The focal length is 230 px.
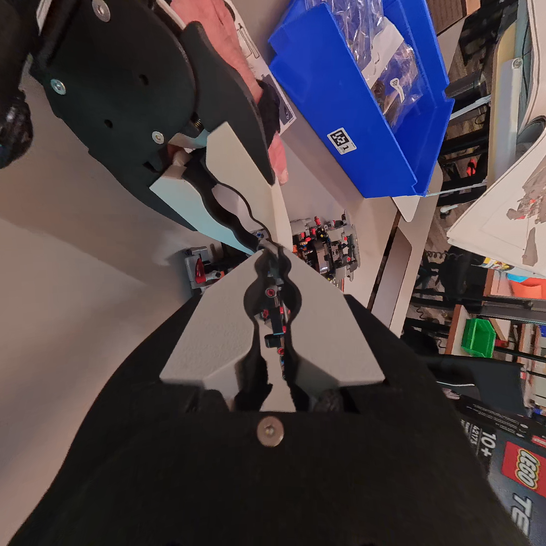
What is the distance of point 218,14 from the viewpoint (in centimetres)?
12.5

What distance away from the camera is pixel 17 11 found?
0.199 feet

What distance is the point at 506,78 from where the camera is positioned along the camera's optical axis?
0.361m

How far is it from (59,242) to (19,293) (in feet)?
0.153

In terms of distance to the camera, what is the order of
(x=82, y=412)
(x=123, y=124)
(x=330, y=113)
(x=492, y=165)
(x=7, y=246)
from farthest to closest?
(x=492, y=165) → (x=330, y=113) → (x=82, y=412) → (x=7, y=246) → (x=123, y=124)

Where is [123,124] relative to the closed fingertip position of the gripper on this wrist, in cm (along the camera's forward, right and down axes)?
(-4.0, -7.4, -5.9)

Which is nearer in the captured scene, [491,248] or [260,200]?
[260,200]

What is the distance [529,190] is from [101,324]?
0.619 m

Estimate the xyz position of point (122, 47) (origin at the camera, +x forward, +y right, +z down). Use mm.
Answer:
(91, -60, -90)

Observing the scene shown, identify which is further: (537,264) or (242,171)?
(537,264)

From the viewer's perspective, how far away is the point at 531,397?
3.766 m

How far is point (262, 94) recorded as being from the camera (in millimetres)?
141

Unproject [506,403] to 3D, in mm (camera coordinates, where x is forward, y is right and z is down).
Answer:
(895, 913, 508)

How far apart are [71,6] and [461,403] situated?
0.553 meters

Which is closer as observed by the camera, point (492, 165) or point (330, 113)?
point (330, 113)

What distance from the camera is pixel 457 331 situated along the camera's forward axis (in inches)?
53.80

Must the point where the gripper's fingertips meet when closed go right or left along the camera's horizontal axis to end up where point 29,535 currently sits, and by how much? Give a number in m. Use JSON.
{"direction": "left", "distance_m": 0.042}

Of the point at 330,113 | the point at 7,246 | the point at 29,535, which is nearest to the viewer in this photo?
the point at 29,535

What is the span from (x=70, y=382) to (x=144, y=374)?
0.204 metres

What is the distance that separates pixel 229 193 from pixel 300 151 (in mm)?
139

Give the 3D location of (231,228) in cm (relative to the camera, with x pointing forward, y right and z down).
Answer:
(16.1, -2.9, -3.1)

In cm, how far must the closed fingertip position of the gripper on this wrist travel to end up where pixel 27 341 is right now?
20.8

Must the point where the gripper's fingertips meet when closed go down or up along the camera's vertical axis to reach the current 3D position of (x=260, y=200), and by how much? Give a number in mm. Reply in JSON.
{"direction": "up", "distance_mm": 30}

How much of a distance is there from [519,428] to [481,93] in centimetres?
339.5

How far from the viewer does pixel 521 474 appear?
10.84 inches

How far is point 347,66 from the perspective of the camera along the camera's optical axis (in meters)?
0.247

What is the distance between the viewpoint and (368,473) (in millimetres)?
44
